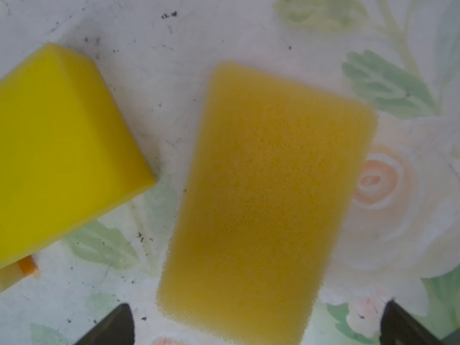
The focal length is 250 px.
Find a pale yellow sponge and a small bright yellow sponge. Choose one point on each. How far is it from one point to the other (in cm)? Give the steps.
Pale yellow sponge: at (282, 144), depth ~ 10.1 cm
Small bright yellow sponge: at (39, 160), depth ~ 11.5 cm
Difference across the image ~ 11.0 cm
Depth difference = 11.5 - 10.1 = 1.4 cm
Straight-line distance = sqrt(difference across the image**2 + depth difference**2) = sqrt(11.0**2 + 1.4**2) = 11.1 cm
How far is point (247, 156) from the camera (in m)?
0.10
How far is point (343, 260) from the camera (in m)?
0.13
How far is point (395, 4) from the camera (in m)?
0.12
